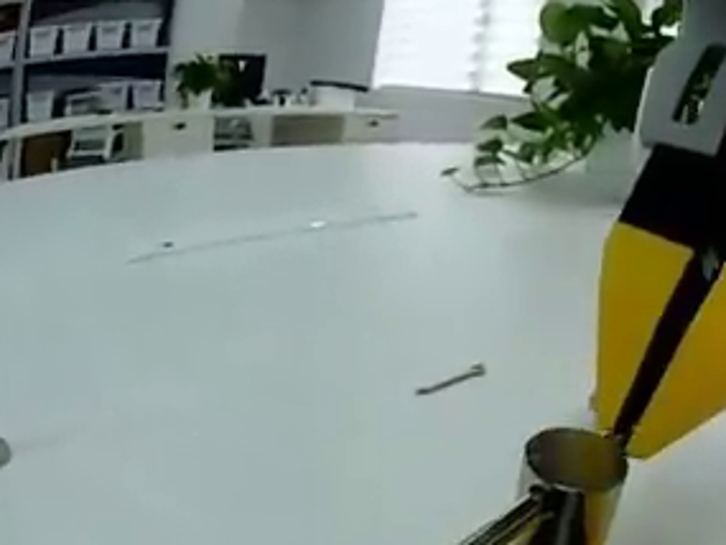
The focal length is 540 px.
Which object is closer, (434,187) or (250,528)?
(250,528)

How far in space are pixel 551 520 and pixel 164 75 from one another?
17.493ft

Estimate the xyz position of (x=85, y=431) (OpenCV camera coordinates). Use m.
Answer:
(-0.118, 0.058, 0.192)

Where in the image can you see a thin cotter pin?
[485, 538]

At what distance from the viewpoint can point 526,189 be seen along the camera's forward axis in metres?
0.755

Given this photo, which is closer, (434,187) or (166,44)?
(434,187)

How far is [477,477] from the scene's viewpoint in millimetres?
173

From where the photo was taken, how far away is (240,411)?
211mm

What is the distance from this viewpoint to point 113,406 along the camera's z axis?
211 millimetres

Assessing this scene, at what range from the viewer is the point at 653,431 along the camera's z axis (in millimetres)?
94

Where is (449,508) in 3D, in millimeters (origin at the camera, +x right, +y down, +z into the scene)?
(25, 75, 159)

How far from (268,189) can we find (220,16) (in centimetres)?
495.5

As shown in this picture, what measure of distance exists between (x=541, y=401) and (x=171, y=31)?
209.43 inches

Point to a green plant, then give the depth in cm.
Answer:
(592, 62), 71.1 cm

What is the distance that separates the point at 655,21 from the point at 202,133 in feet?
8.322

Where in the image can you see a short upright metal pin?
(548, 533)

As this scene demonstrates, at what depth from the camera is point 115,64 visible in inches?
171.64

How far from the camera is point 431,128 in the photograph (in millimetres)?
3649

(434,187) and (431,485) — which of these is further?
(434,187)

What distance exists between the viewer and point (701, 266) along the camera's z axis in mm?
97

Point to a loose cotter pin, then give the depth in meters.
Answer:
(449,383), 0.234 meters
